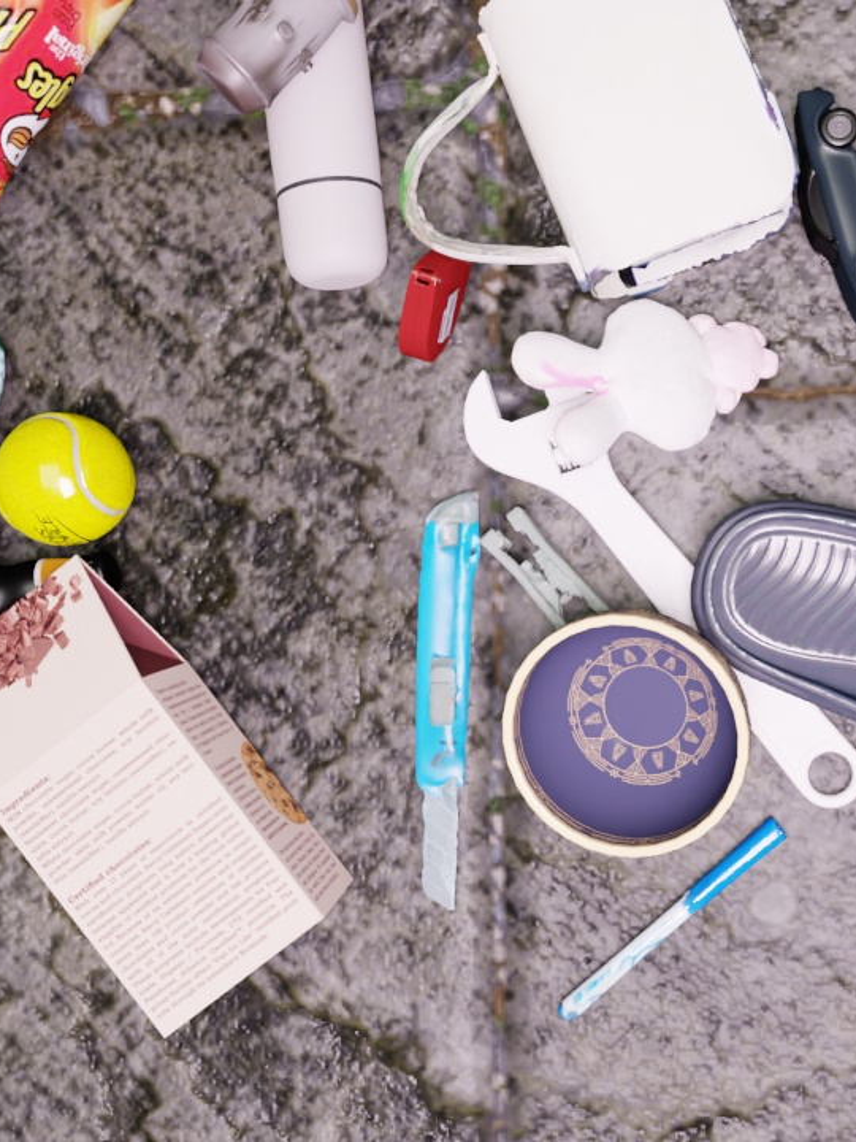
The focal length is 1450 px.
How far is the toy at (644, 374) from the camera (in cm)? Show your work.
Opposite edges: (551, 429), (779, 358)
True size ~ 11.3 cm
Size in pixels = sqrt((779 - 551)**2 + (429 - 358)**2) = 239 px
Depth = focal length * true size / size in pixels = 1450 * 11.3 / 239 = 68.6 cm
